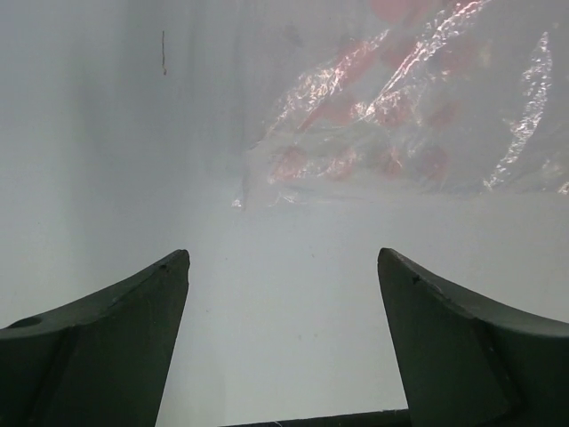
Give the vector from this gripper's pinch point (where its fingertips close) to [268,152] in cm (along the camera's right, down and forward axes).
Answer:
(-1.1, -6.3, 9.9)

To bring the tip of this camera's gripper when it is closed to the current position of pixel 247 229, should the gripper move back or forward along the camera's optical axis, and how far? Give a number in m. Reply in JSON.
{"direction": "forward", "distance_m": 0.115}

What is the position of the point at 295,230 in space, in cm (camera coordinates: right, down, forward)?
(0.6, 1.1, 27.2)

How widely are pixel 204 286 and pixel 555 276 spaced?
342mm

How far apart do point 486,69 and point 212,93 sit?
0.207 metres

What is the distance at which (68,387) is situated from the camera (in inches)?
2.64

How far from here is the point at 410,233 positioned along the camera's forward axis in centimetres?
29.5

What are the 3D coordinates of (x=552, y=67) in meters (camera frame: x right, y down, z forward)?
(0.210, -0.118, 0.272)

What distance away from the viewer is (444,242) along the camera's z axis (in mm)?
305

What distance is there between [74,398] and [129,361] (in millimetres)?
22

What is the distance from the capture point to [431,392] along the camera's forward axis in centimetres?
9.7

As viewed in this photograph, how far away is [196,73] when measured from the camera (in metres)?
0.223

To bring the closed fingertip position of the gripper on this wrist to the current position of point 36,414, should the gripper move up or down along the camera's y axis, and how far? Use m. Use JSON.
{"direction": "down", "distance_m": 0.019}

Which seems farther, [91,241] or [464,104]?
[464,104]

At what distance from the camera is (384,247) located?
0.929 feet

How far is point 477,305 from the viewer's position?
8.9cm

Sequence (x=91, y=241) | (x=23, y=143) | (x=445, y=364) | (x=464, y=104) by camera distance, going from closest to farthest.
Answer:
(x=445, y=364) → (x=23, y=143) → (x=91, y=241) → (x=464, y=104)

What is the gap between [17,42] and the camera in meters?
0.199

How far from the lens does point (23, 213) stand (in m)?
0.228

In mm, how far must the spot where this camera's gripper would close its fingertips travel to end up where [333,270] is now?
150

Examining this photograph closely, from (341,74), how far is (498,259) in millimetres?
228

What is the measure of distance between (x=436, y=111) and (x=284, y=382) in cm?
26.6

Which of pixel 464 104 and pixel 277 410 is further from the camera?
pixel 277 410

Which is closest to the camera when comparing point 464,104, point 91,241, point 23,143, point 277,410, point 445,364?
point 445,364

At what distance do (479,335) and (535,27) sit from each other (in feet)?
0.950

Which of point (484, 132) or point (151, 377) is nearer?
point (151, 377)

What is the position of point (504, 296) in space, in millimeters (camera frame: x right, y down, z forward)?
(215, 79, 340)
